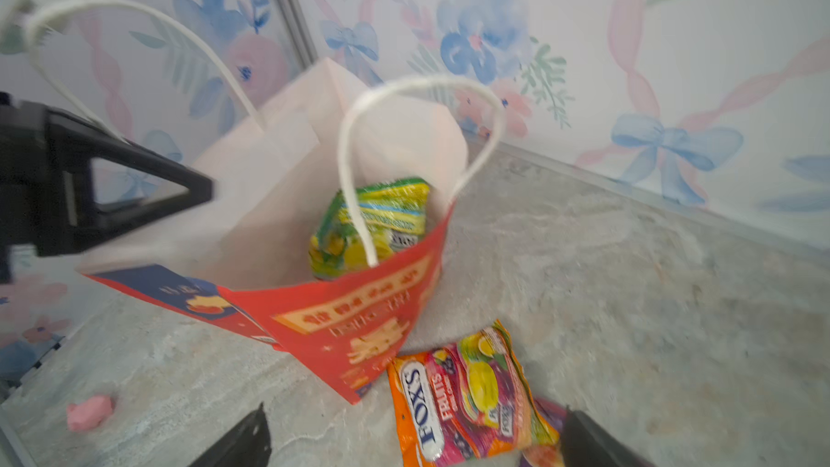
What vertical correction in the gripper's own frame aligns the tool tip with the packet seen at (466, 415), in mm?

199 millimetres down

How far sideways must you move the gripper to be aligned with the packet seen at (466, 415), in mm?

54 millimetres to the right

